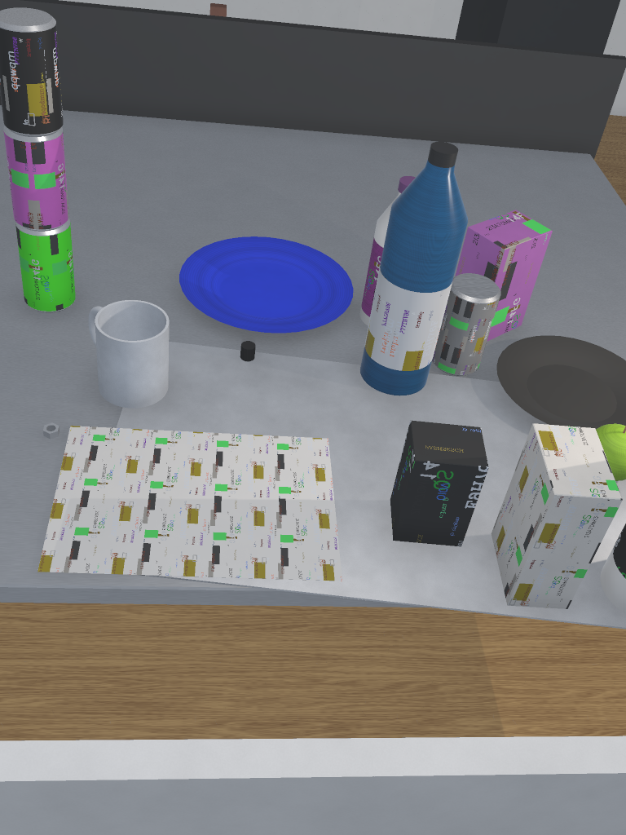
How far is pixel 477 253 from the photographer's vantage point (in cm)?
116.0

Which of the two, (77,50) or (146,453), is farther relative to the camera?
(77,50)

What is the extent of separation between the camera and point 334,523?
3.097 ft

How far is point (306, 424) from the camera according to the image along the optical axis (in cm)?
105.8

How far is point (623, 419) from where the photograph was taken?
112.0cm

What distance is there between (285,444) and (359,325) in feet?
0.900

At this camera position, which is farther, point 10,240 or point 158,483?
point 10,240

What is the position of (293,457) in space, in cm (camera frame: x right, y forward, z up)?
(-2.3, 101.3, -4.5)

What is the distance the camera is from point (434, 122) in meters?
1.708

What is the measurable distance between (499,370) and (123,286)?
0.527 meters

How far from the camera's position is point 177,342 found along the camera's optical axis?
1148 mm

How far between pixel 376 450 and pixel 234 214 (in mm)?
566

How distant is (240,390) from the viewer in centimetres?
109.0

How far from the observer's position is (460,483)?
87.7cm

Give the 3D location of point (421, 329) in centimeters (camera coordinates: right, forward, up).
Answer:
(13.0, 105.4, 10.5)

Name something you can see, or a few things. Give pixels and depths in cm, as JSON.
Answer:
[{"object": "box", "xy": [553, 515], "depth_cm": 80.0}]

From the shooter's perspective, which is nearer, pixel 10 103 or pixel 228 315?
pixel 10 103

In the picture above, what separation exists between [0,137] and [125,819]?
1361 millimetres
